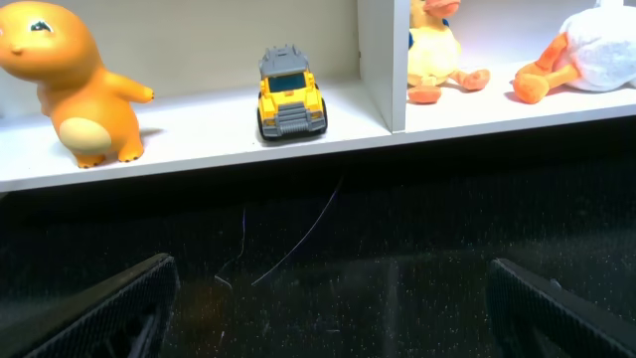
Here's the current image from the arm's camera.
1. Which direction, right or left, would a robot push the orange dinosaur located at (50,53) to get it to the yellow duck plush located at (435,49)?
right
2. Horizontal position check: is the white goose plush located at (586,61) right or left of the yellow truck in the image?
right
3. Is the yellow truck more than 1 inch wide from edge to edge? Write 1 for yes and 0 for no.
1
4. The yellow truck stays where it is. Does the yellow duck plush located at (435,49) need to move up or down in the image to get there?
down
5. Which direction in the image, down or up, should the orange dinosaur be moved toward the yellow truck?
down
